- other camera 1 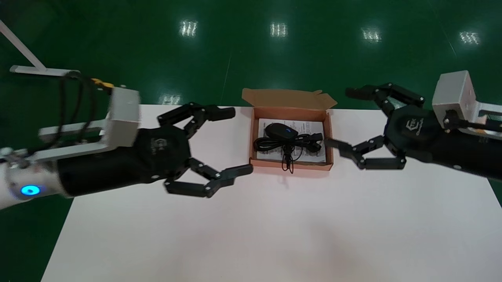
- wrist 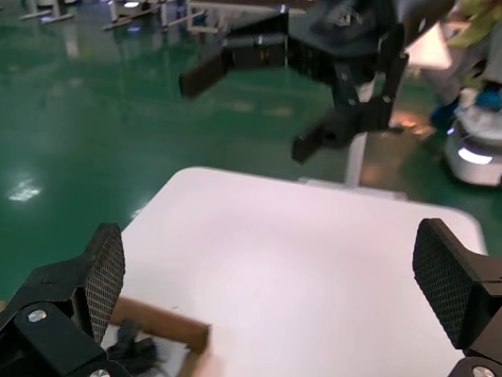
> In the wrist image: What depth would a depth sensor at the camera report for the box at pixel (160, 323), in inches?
The picture puts the box at pixel (160, 323) at a depth of 22.0 in.
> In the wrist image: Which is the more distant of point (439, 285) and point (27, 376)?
Checking point (439, 285) against point (27, 376), the farther from the camera turns out to be point (439, 285).
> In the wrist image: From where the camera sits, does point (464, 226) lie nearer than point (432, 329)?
no
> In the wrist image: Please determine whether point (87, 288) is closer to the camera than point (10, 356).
no
